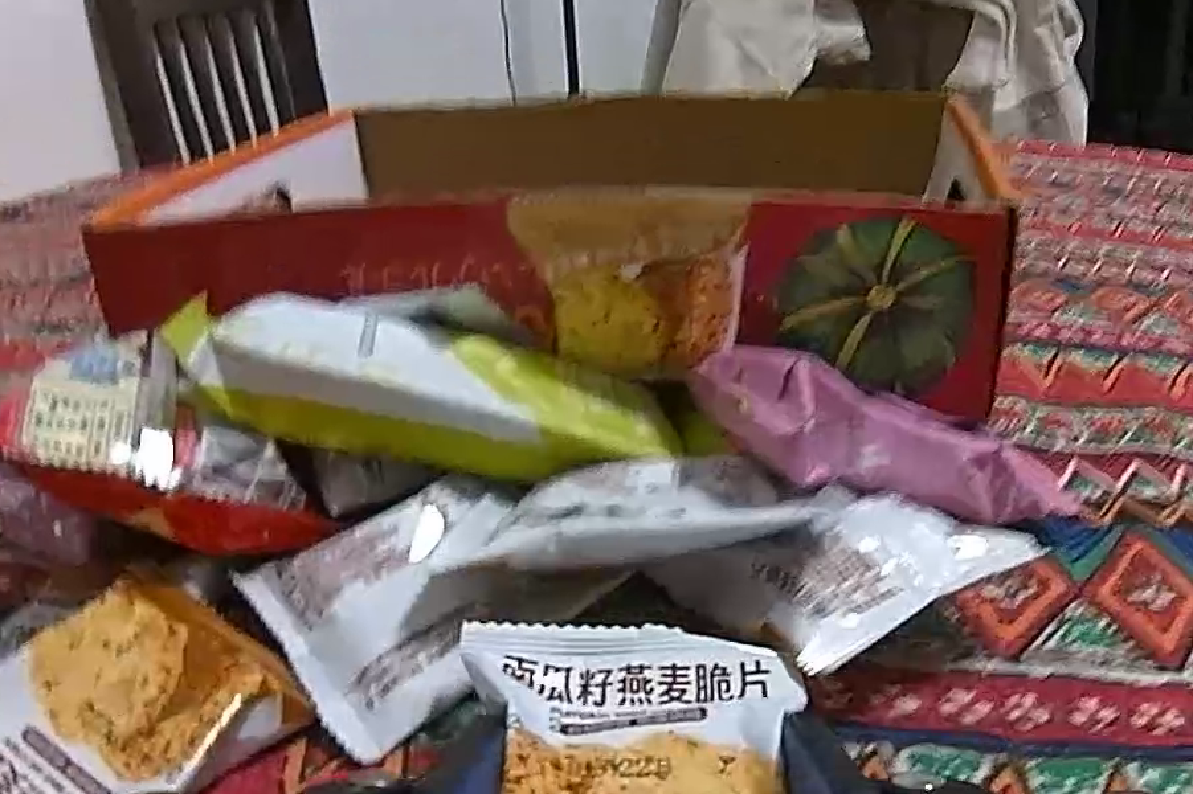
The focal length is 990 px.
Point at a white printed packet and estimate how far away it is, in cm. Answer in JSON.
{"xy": [633, 508], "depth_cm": 21.5}
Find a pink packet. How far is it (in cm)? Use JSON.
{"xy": [788, 406], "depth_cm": 21.4}
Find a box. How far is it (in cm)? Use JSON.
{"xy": [648, 233], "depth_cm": 24.5}
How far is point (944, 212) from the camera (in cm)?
25.7
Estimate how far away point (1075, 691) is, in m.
0.192
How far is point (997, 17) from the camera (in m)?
1.044
